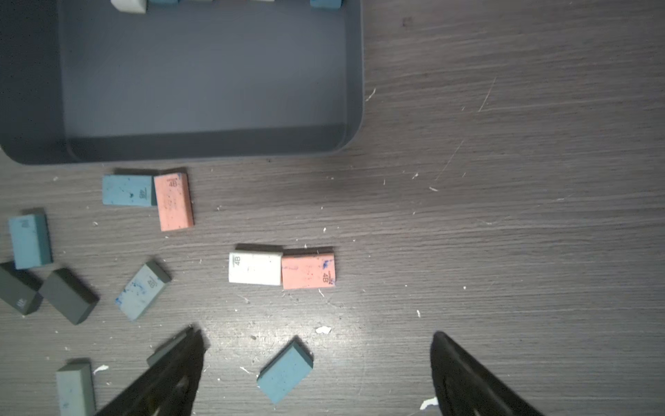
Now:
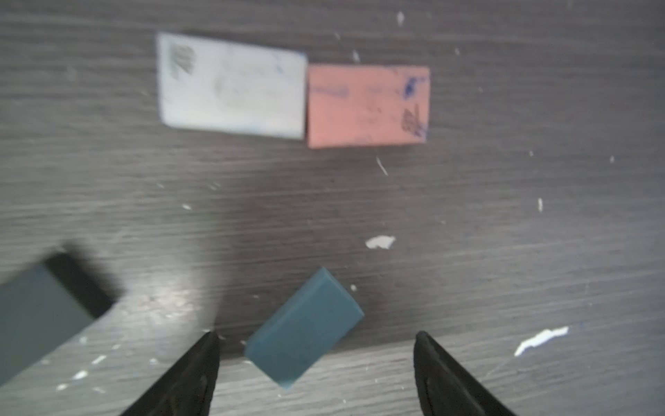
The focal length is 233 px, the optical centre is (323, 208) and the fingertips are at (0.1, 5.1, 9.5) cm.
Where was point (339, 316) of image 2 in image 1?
[301, 368]
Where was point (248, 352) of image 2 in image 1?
[258, 381]
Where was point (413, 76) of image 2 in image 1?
[326, 260]
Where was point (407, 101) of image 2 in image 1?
[324, 269]
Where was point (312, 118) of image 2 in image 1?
[283, 279]
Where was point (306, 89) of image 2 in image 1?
[280, 268]
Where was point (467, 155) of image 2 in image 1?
[366, 287]
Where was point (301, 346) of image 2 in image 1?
[282, 381]
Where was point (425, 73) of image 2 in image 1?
[332, 258]
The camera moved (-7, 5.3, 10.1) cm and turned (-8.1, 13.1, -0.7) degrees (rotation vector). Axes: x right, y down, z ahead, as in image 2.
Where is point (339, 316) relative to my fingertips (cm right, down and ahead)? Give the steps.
Same point in image 1: (301, 368)
Lens distortion: small
Corrected for the turn = (301, 368) rotated by (8.1, -13.1, 0.7) degrees = (247, 329)
Parallax in x = 247 − 339 = -92 px
Pixels from centre = 247 − 323 = -76 px
Depth = (focal length × move right − pixels from centre × move ahead) ÷ parallax = (233 × (-7) − (-76) × 10.1) ÷ (-92) = (-1631 − (-767.6)) ÷ (-92) = -863.4 ÷ (-92) = 9.4 cm
Right of the camera ≈ 0.7 cm
Down from the camera ≈ 4.0 cm
From the fingertips = (right, down, depth) − fingertips = (0.7, 4.0, 9.4) − (0.1, 5.1, 9.5) = (0.6, -1.1, -0.1) cm
If I closed now, would that point be between the fingertips? maybe
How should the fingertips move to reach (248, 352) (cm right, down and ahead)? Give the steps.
Same point in image 1: (258, 381)
Lens distortion: small
Corrected for the turn = (258, 381) rotated by (8.1, -13.1, 0.7) degrees = (203, 346)
Parallax in x = 203 − 248 = -45 px
Pixels from centre = 203 − 323 = -120 px
Depth = (focal length × move right − pixels from centre × move ahead) ÷ parallax = (233 × (-7) − (-120) × 10.1) ÷ (-45) = (-1631 − (-1212)) ÷ (-45) = -419 ÷ (-45) = 9.3 cm
Right of the camera ≈ -3.0 cm
Down from the camera ≈ 5.3 cm
From the fingertips = (right, down, depth) − fingertips = (-3.0, 5.3, 9.3) − (0.1, 5.1, 9.5) = (-3.1, 0.2, -0.2) cm
If I closed now, would that point be between the fingertips? maybe
